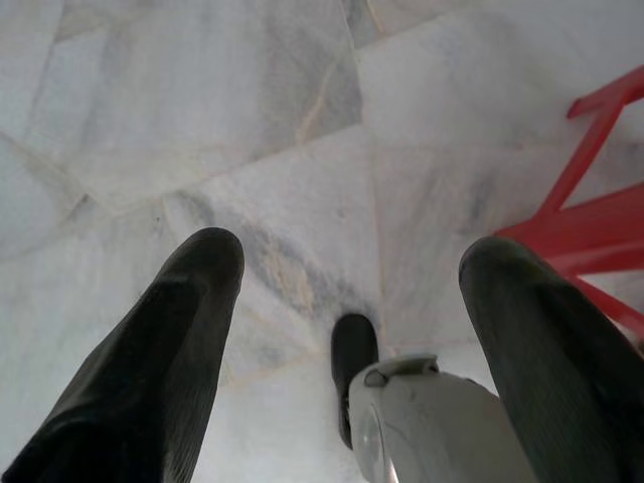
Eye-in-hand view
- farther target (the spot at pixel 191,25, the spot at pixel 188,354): the spot at pixel 191,25
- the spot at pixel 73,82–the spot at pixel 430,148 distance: 24.6 inches
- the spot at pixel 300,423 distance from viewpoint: 24.3 inches
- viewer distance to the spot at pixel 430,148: 26.2 inches
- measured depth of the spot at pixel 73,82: 27.8 inches
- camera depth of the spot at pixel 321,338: 24.8 inches
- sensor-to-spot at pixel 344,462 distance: 23.7 inches
